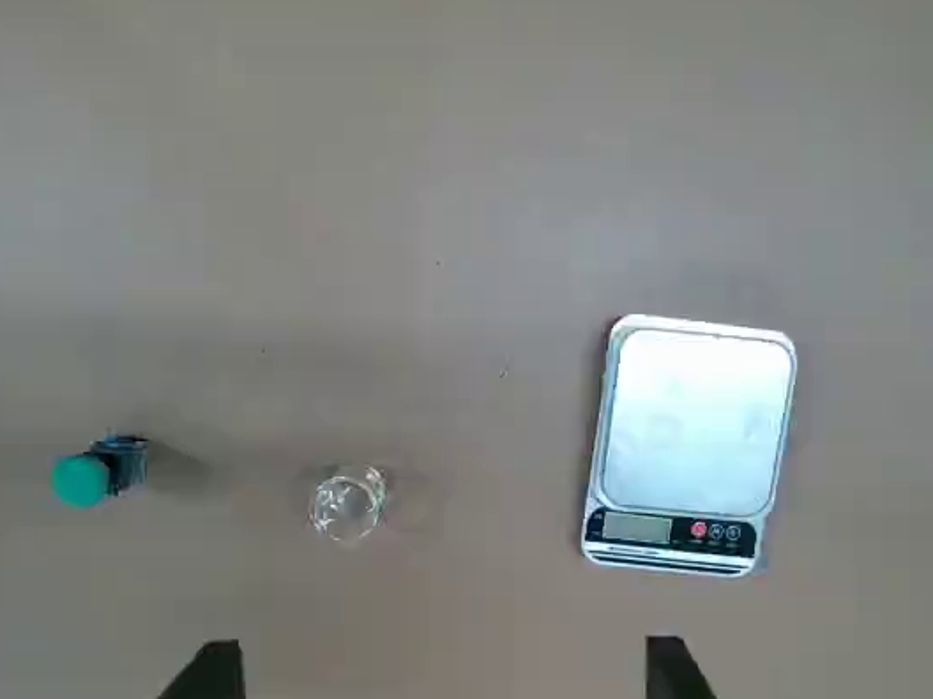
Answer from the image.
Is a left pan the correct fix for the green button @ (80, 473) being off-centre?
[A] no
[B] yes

[B]

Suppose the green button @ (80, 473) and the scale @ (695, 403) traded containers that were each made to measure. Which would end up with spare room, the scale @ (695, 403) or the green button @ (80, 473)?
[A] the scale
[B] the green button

[B]

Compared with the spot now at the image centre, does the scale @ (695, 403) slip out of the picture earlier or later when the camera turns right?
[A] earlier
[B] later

[B]

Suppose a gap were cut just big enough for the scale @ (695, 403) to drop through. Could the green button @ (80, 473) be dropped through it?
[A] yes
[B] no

[A]

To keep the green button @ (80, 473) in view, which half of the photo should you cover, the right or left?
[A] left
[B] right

[B]

